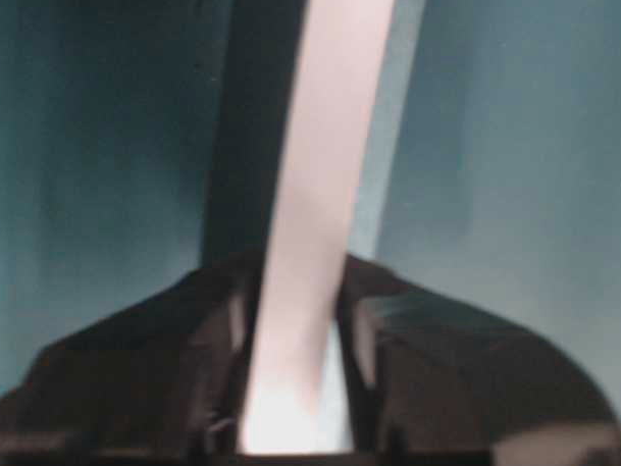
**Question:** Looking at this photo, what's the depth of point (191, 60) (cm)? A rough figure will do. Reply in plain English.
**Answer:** The camera is 17cm from point (191, 60).

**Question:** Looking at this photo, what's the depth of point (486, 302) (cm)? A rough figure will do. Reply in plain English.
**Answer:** The camera is 20cm from point (486, 302).

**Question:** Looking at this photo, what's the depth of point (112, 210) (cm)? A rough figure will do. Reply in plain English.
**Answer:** The camera is 18cm from point (112, 210).

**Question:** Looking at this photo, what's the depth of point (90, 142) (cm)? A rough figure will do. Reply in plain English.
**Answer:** The camera is 18cm from point (90, 142).

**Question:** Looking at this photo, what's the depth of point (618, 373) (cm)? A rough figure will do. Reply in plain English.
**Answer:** The camera is 20cm from point (618, 373).

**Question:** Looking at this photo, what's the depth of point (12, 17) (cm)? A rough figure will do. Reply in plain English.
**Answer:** The camera is 17cm from point (12, 17).

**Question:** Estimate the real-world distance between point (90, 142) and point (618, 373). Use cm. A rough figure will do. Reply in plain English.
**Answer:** They're about 17cm apart.

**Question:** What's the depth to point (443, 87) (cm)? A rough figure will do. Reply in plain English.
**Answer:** 18cm from the camera.

